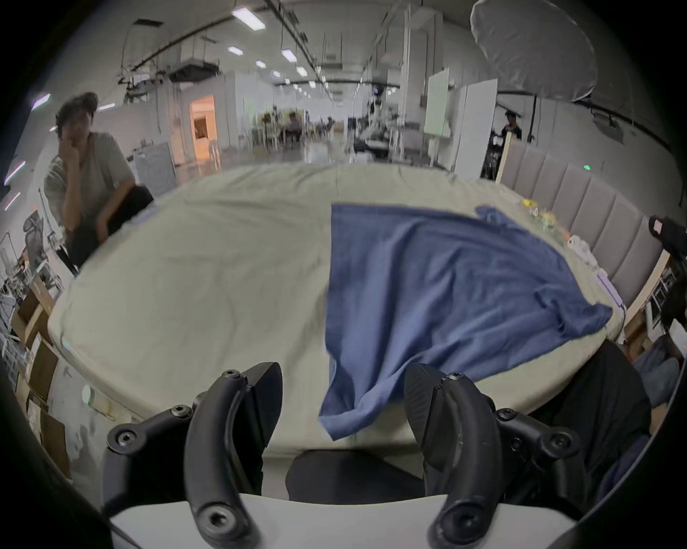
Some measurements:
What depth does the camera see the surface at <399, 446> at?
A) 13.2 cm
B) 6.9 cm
A
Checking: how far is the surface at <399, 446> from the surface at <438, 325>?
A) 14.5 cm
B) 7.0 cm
A
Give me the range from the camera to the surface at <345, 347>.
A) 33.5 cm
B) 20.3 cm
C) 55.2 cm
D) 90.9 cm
B
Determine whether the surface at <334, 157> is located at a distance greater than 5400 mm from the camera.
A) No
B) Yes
A
